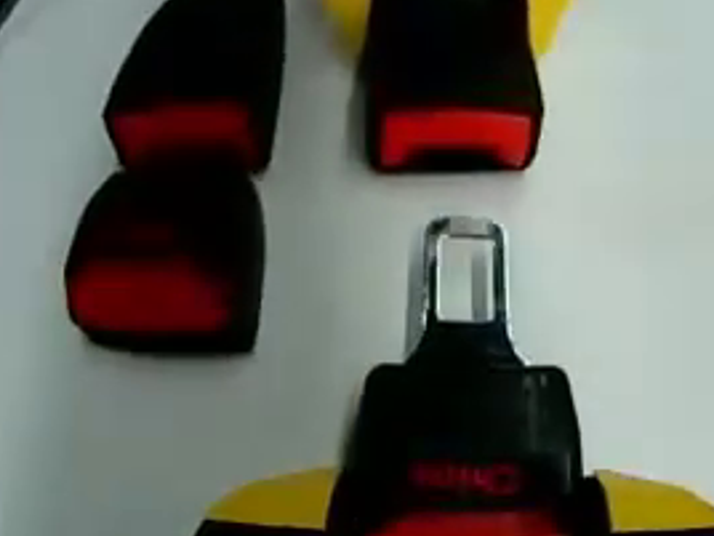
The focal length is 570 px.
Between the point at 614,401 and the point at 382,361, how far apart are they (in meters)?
0.07

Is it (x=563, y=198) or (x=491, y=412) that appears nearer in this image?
(x=491, y=412)

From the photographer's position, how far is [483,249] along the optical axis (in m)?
0.16

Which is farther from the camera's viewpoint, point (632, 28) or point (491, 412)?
point (632, 28)

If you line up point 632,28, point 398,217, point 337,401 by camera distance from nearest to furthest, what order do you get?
1. point 337,401
2. point 398,217
3. point 632,28

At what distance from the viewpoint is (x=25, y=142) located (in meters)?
0.20

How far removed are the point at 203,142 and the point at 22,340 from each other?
3.57 inches

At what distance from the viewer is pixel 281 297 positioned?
0.17 metres

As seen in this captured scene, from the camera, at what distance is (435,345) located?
13.4cm

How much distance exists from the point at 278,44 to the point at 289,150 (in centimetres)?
3.6

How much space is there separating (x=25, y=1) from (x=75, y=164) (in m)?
0.14

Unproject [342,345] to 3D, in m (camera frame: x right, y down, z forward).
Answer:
(-0.004, 0.022, 0.158)

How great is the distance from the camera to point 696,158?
17.4cm

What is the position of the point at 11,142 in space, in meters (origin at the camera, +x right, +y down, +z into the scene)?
(-0.145, -0.046, 0.199)

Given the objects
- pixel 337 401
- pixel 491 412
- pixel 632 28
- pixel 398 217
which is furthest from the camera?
pixel 632 28

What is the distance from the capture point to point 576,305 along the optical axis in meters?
0.16

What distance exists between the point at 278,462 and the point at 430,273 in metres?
0.07

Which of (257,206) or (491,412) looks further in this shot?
(257,206)

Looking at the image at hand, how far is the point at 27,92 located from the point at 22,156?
3.7cm

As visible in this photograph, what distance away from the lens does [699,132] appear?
7.03 inches

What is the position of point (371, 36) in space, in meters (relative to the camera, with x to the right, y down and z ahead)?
(0.003, -0.074, 0.173)

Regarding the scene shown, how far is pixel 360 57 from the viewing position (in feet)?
0.66

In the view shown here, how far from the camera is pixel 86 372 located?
160 mm
